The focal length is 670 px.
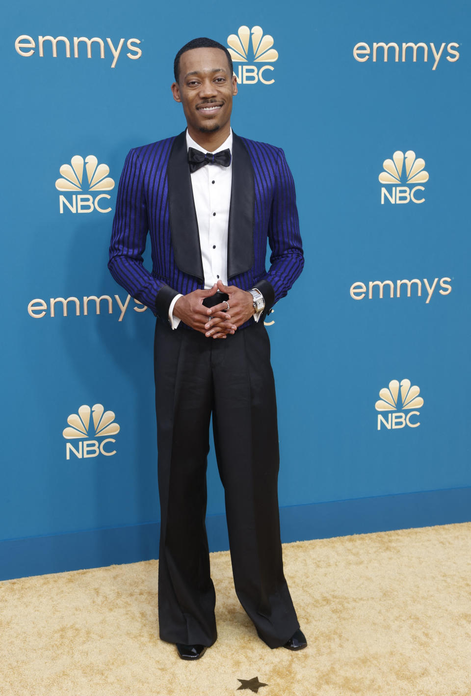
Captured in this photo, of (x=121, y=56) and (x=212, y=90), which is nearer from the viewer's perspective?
(x=212, y=90)

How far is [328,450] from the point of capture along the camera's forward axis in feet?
9.34

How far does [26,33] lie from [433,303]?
1.88 metres

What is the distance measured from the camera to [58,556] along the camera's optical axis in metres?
2.62

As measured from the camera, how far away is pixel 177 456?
2035mm

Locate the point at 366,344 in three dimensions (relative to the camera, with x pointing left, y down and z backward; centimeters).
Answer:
(-55, -1, -281)

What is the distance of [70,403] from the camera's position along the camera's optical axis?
2.57m

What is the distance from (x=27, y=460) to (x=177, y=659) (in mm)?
958

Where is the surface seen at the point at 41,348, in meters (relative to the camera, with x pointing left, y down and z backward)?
(0.73, 0.00, -2.51)

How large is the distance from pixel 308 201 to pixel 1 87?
118 cm

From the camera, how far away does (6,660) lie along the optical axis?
6.72 feet

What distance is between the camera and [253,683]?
76.2 inches

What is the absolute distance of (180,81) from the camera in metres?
1.87

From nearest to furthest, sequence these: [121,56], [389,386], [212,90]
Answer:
[212,90]
[121,56]
[389,386]

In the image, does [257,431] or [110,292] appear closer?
[257,431]

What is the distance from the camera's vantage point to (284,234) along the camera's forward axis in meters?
2.09

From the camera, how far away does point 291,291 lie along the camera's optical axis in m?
2.67

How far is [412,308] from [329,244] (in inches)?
18.5

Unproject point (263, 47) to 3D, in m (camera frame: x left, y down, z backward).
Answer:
(-0.11, -1.12, -2.50)

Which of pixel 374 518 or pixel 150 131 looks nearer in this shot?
pixel 150 131

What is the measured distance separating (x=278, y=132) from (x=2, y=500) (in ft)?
5.77

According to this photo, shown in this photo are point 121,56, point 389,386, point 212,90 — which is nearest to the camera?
point 212,90

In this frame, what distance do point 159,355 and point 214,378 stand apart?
19 cm
